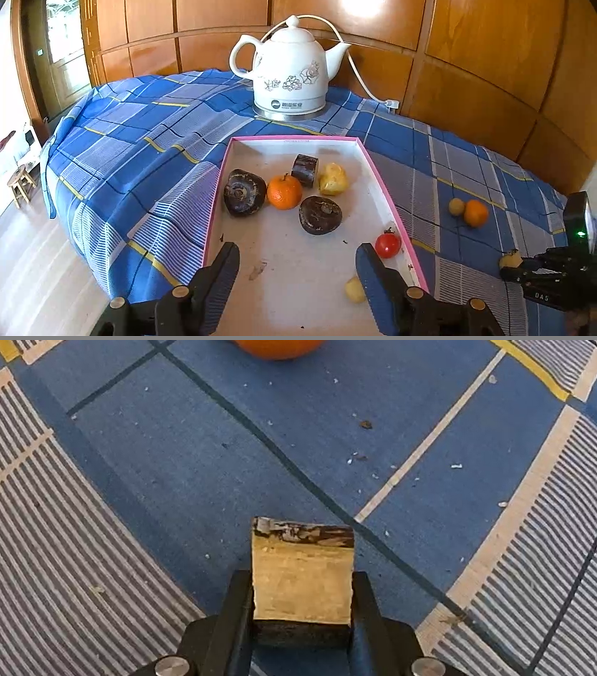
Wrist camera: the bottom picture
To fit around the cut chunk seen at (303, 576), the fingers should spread 0.9 inches.
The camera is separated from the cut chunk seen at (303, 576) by 4.0 inches.
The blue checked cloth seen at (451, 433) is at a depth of 6.0 inches.
